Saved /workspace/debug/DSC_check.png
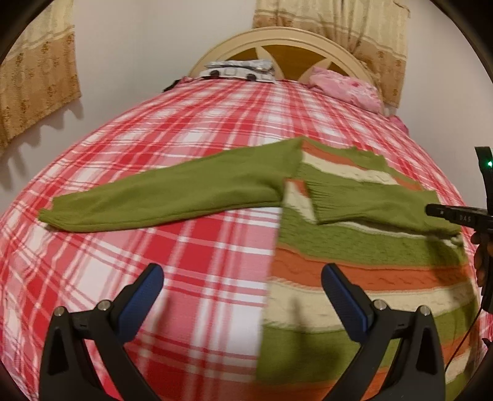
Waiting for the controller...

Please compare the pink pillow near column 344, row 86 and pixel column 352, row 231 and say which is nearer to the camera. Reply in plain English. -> Looks like pixel column 352, row 231.
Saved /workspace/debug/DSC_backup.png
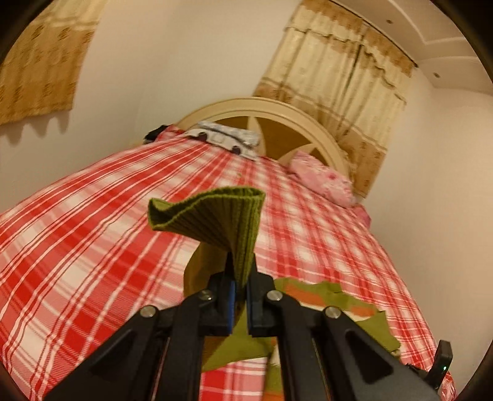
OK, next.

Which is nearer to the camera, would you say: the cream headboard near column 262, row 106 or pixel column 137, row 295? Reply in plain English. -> Pixel column 137, row 295 is closer to the camera.
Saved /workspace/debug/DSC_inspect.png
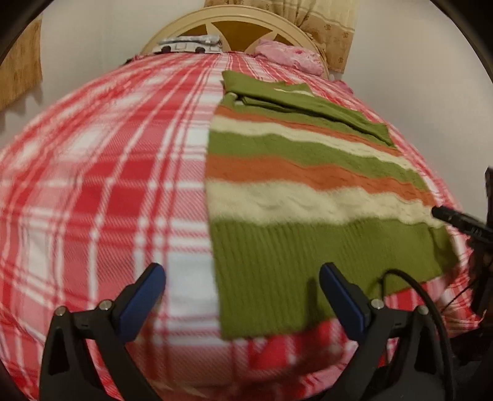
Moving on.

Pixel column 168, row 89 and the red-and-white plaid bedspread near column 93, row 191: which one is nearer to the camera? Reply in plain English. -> Going with the red-and-white plaid bedspread near column 93, row 191.
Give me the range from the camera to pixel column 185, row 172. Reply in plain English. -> 16.3 centimetres from the camera.
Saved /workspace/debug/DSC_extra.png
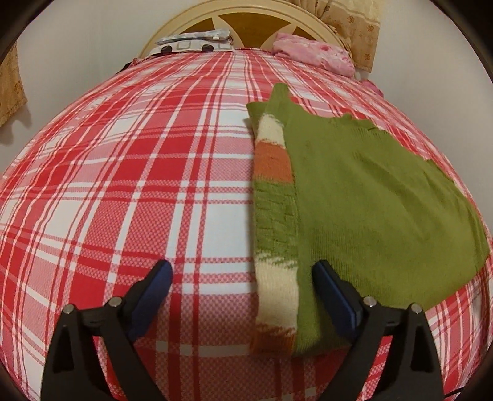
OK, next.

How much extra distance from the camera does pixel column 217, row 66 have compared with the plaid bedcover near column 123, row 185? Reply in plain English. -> Pixel column 217, row 66 sits 35.6 centimetres further back.
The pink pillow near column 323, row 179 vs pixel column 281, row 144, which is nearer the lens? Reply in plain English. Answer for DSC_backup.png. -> The pink pillow near column 323, row 179 is nearer.
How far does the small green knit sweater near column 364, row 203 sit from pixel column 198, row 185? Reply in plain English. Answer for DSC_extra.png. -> That's roughly 13.6 centimetres.
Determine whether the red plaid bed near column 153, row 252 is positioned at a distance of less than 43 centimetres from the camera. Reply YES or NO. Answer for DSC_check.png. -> YES.
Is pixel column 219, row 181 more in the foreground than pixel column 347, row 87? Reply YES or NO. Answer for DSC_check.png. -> YES.
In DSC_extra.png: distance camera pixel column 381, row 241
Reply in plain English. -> Close to 10.7 centimetres.
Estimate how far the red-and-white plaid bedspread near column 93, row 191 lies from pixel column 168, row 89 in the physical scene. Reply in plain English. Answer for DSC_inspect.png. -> approx 31.0 centimetres
